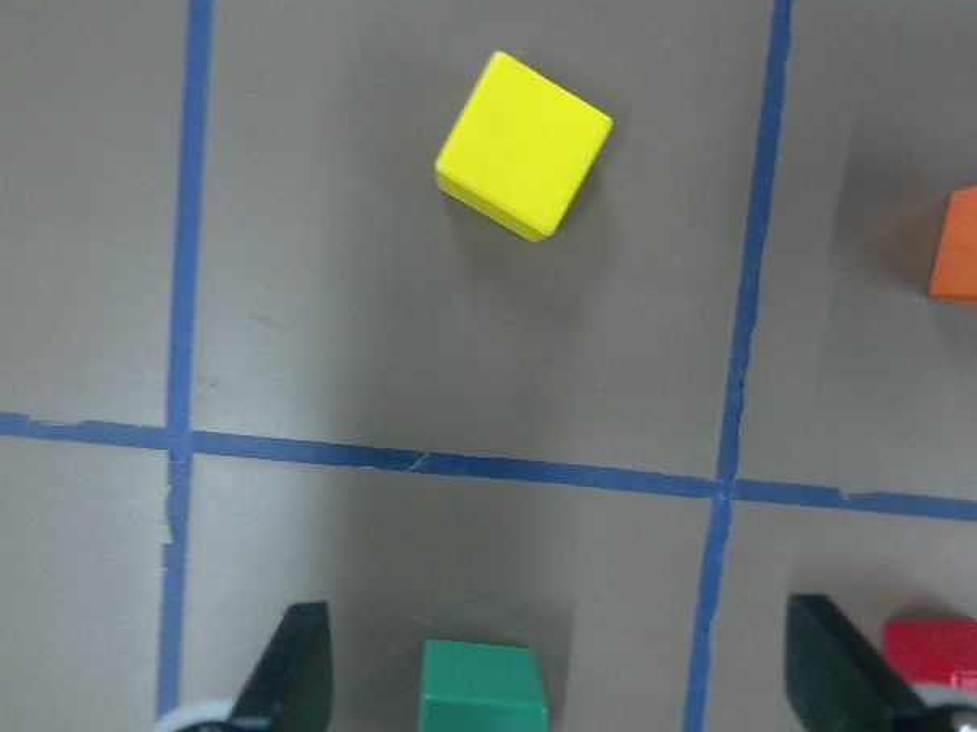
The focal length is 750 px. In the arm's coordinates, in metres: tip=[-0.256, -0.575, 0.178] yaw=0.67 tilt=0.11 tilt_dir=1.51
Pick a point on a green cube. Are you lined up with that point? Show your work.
Green cube: at (481, 687)
Going straight down, the gripper lands at: (498, 464)
Gap right in the picture ~ -0.011 m
Gap up in the picture ~ -0.083 m
Picture right, in the arm's axes = (cos(yaw), sin(yaw)) = (cos(0.67), sin(0.67)) = (0.784, 0.621)
Picture up, in the arm's axes = (-sin(yaw), cos(yaw)) = (-0.621, 0.784)
Move = gap right * picture right + gap up * picture up = -0.011 * (0.784, 0.621) + (-0.083) * (-0.621, 0.784) = (0.043, -0.072) m
New position = tip + move = (-0.256, -0.575) + (0.043, -0.072) = (-0.213, -0.647) m
Distance to move = sqrt(0.043**2 + (-0.072)**2) = 0.084 m
Lined up (within 0.02 m)? 0.084 >= 0.02, so no
